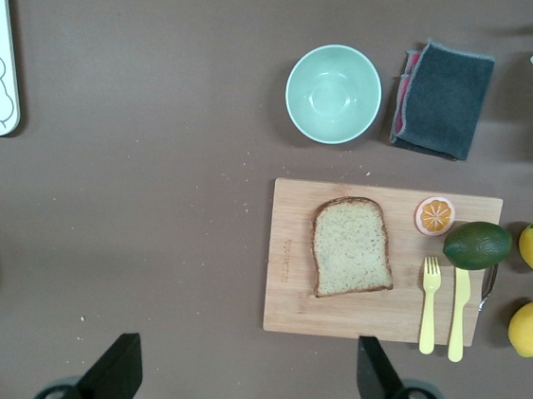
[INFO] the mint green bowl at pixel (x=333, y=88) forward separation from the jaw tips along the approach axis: 0.353 m
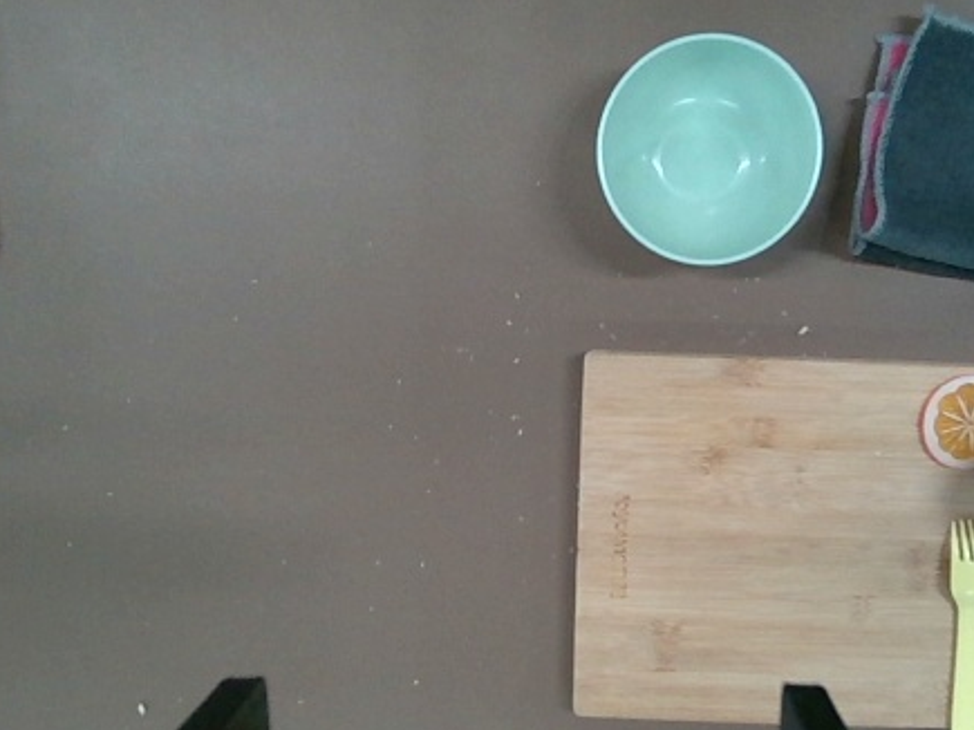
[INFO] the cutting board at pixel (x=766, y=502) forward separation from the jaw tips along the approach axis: 0.365 m
